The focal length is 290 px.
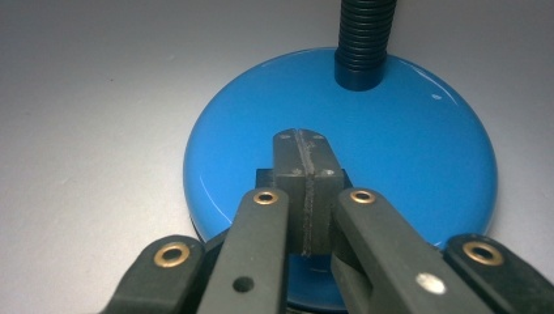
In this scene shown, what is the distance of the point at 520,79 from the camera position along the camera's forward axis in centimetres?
16.4

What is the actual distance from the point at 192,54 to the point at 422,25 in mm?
169

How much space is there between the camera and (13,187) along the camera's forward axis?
6.05 inches

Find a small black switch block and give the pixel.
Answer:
[264, 177]

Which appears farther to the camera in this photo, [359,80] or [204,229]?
[359,80]

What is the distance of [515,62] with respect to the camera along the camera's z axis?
6.80 inches

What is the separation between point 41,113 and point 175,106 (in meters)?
0.09

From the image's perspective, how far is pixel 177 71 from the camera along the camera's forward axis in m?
0.20

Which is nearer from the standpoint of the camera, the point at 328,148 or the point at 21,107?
the point at 328,148

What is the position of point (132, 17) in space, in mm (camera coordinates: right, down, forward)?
(-131, -126, 256)

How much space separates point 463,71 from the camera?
0.17 meters

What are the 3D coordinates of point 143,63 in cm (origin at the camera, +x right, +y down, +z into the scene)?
(-10.0, -7.0, 21.1)

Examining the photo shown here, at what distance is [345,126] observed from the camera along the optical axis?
0.408ft

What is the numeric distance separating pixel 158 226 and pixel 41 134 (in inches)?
4.43

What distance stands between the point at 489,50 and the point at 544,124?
6.4cm

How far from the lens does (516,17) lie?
198mm

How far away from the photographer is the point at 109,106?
0.19 metres

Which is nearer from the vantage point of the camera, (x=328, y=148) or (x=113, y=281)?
(x=328, y=148)
